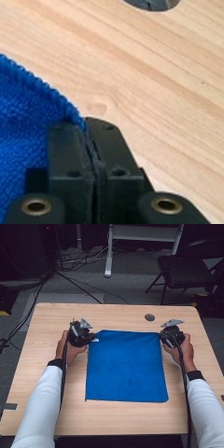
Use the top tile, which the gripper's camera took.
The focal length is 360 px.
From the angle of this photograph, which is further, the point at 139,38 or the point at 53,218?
the point at 139,38

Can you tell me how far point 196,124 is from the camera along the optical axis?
0.18m

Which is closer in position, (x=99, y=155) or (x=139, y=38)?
(x=99, y=155)

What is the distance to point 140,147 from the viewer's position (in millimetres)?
164

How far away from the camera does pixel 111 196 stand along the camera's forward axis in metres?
0.08

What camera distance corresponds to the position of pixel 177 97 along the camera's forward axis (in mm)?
186

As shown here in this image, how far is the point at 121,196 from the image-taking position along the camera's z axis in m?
0.08

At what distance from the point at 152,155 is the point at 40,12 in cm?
9.1

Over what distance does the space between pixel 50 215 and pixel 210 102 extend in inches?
5.52

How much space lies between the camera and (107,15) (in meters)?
0.20

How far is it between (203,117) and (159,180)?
4.4cm

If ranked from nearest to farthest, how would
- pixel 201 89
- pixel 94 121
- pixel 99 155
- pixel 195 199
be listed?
pixel 99 155, pixel 94 121, pixel 195 199, pixel 201 89

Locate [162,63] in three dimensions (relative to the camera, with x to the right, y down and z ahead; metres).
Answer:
(0.025, -0.025, 0.194)

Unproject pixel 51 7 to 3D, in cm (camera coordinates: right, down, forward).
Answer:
(-3.2, -5.5, 18.6)

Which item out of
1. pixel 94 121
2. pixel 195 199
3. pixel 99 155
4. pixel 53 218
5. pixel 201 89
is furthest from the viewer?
pixel 201 89

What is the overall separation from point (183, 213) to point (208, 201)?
98mm

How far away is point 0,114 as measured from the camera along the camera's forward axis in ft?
0.40

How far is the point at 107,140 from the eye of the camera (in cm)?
9.8

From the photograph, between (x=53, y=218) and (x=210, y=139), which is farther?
(x=210, y=139)

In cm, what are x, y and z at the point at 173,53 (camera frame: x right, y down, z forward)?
(3.2, -3.1, 20.0)

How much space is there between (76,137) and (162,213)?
1.48 inches

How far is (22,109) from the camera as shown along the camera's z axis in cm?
12.2
